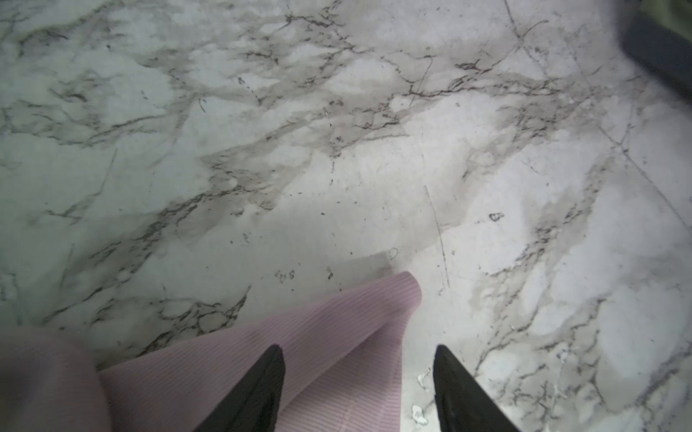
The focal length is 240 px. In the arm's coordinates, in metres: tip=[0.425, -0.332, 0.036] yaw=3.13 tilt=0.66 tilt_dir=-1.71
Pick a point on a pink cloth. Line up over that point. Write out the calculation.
Pink cloth: at (337, 392)
Going straight down, the gripper lands at: (349, 347)
Offset right in the picture ≈ -0.006 m
Offset up in the picture ≈ -0.020 m
Picture right, in the arm's axes = (cos(yaw), sin(yaw)) = (cos(3.13), sin(3.13)) = (-1.000, 0.012)
Picture up, in the arm's axes = (-sin(yaw), cos(yaw)) = (-0.012, -1.000)
Move = offset right × picture right + offset up × picture up = -0.006 × (-1.000, 0.012) + (-0.020) × (-0.012, -1.000) = (0.006, 0.020) m
Target = tip + move = (0.425, -0.332) + (0.006, 0.020) = (0.431, -0.312) m
Distance to move = √(0.006² + 0.020²) = 0.021 m
Lined up before the move (within 0.02 m)? 0.021 ≥ 0.02, so no
